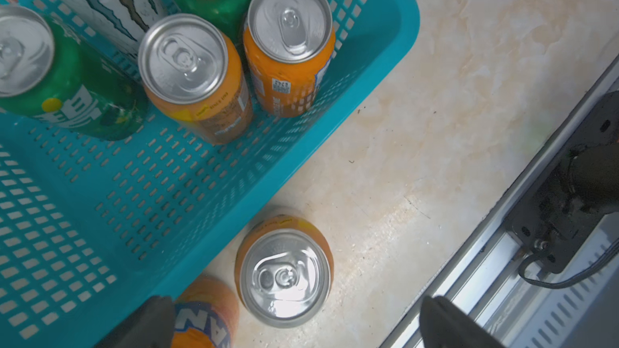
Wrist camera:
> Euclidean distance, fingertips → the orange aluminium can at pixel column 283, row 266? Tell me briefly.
6.4 cm, roughly.
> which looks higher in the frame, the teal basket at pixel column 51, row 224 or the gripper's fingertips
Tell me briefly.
The teal basket at pixel column 51, row 224 is higher in the frame.
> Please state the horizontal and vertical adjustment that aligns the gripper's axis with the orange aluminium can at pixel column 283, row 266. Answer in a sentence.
It's 0.2 cm left and 4.0 cm down in the gripper's frame.
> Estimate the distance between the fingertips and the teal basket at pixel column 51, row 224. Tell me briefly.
24.7 cm from the fingertips.
